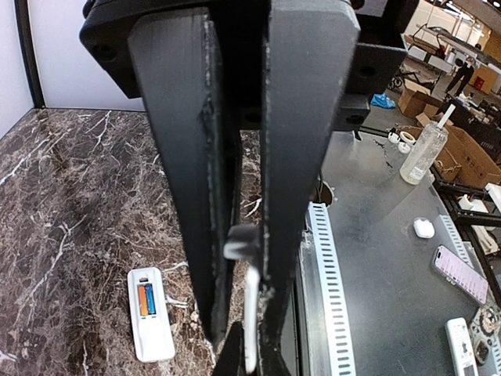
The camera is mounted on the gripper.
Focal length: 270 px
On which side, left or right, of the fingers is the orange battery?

Left.

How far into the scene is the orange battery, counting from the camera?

32.4 centimeters.

